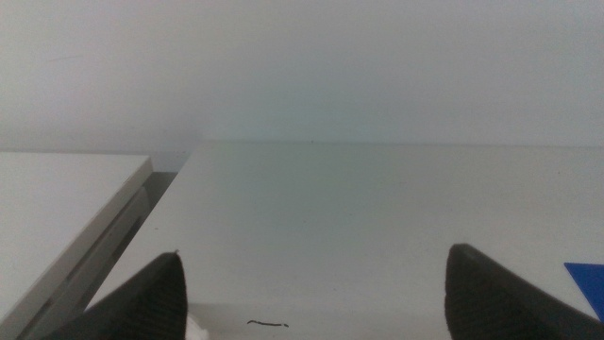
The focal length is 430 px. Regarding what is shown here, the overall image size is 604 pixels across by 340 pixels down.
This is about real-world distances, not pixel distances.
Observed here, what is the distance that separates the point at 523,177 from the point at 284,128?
1.099 ft

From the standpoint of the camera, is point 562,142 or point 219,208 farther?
point 562,142

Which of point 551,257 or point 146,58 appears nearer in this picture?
point 551,257

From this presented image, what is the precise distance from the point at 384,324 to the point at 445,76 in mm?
379

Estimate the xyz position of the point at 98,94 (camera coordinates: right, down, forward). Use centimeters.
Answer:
(-30.9, -11.5, 63.9)

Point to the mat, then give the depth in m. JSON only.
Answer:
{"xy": [589, 282], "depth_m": 0.373}

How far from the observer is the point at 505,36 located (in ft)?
1.822

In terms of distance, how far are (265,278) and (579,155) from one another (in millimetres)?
494

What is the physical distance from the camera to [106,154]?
0.692 metres

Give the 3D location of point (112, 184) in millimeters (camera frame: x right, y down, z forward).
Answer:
(-246, 16, 545)

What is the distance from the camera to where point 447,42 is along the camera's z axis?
0.565m

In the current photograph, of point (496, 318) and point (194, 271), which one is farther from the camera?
point (194, 271)

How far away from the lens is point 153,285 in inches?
3.78

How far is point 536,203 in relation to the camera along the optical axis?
0.498 metres

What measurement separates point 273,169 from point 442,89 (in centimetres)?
26.1

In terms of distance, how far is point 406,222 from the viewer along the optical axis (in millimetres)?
463

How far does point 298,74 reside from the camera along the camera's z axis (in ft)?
1.976

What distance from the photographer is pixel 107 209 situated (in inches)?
19.80
